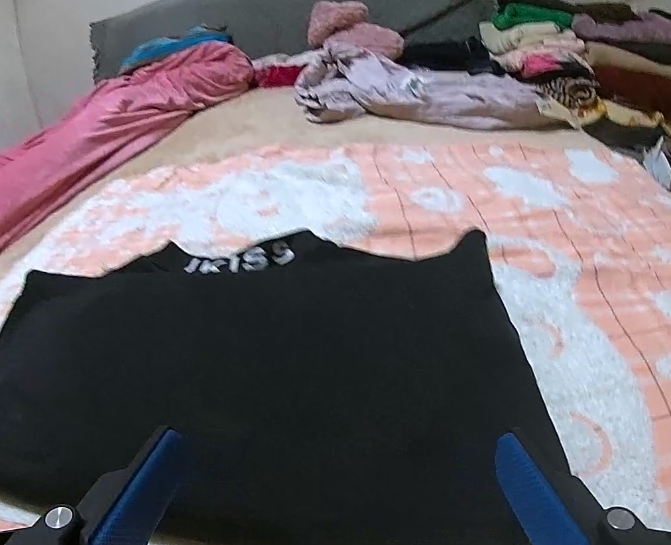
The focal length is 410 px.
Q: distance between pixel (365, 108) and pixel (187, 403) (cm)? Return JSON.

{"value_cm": 81.5}

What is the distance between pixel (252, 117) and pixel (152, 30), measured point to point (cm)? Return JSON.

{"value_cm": 139.3}

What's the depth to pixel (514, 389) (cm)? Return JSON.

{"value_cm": 19.4}

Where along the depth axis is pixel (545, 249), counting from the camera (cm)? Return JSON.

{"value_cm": 33.2}

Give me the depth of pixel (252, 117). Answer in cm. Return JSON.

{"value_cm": 102.8}

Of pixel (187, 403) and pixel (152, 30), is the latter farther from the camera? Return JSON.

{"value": true}

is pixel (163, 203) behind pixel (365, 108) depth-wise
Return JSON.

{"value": false}

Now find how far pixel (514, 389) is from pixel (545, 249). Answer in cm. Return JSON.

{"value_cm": 18.7}

